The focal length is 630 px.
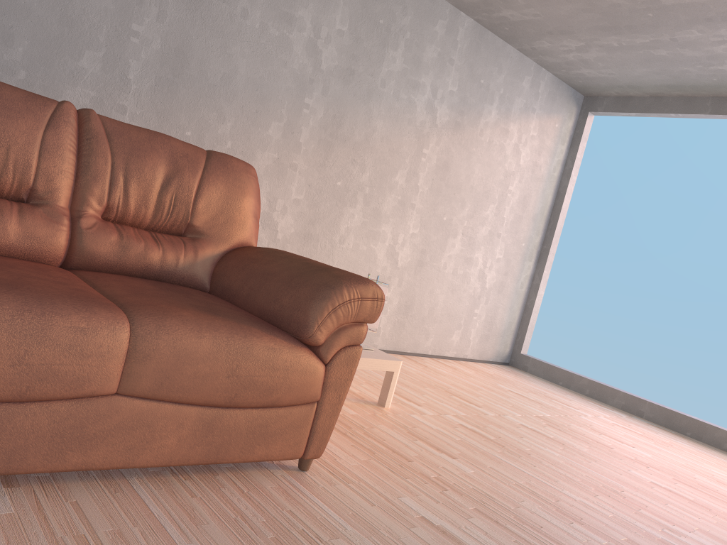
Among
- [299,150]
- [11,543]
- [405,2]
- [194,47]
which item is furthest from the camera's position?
[405,2]

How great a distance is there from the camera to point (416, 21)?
13.6ft

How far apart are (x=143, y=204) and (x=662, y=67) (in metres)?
3.82

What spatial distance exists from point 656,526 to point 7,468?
2.22 metres

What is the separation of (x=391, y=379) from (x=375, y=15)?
2.29 m

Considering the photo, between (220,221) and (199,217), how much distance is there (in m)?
0.09

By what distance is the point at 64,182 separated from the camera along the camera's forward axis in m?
2.02

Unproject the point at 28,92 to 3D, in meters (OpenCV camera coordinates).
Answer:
(-1.08, -0.58, 2.04)

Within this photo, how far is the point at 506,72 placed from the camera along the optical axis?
190 inches

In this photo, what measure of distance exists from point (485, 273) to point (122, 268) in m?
3.58

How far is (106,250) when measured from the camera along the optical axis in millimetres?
2041

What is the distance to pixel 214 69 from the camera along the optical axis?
334 centimetres

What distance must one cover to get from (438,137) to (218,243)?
2525 millimetres

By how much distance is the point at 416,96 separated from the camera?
14.1 ft

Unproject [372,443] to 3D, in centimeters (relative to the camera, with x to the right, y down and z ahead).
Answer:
(4, 68, 250)

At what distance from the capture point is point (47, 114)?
2030 millimetres

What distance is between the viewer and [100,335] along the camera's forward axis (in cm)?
149

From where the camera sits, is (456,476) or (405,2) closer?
(456,476)

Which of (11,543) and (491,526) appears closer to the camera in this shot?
(11,543)

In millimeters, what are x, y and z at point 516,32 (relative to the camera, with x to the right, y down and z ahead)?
(1092, -1716, 4495)

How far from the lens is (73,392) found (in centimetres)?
147

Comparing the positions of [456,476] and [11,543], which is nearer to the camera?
[11,543]

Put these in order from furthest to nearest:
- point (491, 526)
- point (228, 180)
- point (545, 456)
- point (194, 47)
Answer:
point (194, 47) > point (545, 456) > point (228, 180) > point (491, 526)
